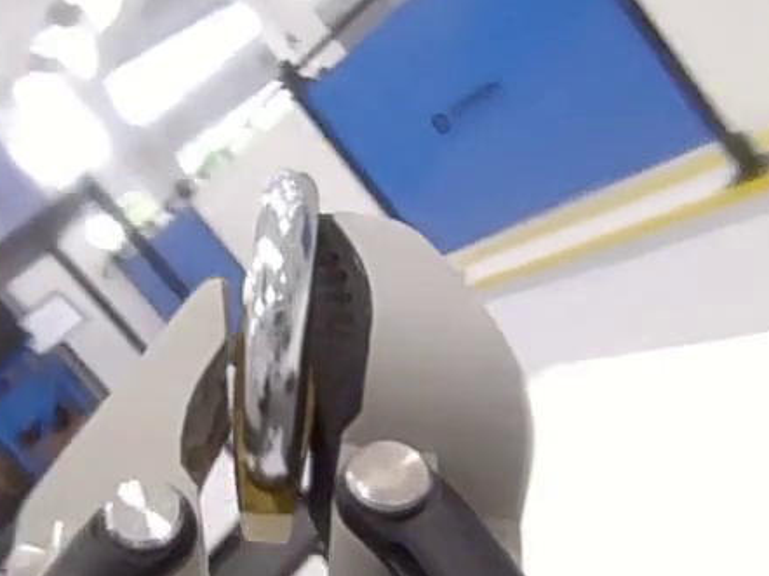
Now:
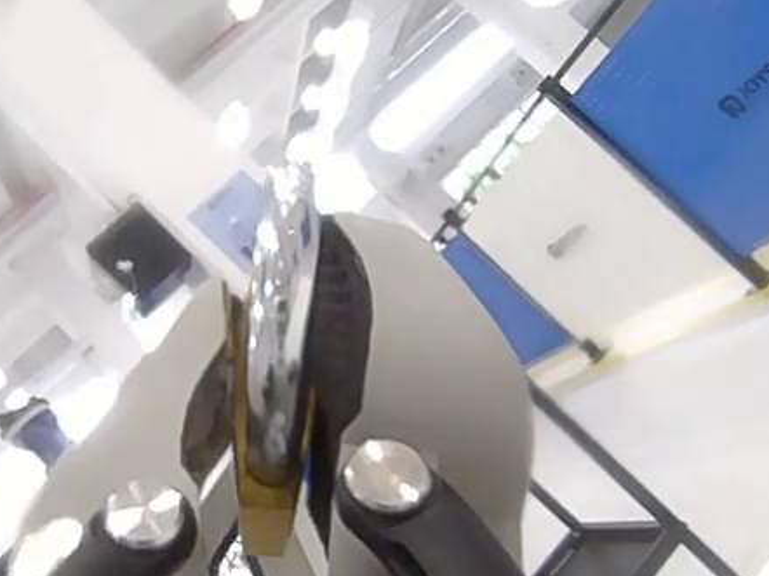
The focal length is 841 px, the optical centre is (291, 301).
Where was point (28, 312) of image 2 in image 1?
out of view
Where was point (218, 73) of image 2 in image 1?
out of view
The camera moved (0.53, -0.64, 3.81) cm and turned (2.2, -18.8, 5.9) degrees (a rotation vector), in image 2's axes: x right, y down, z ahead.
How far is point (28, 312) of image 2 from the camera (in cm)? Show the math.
Match in image 1: out of view, so can't triangulate
Depth ≈ 588.8 cm
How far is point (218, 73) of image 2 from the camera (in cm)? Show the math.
Match in image 1: out of view, so can't triangulate
Depth ≈ 521.5 cm
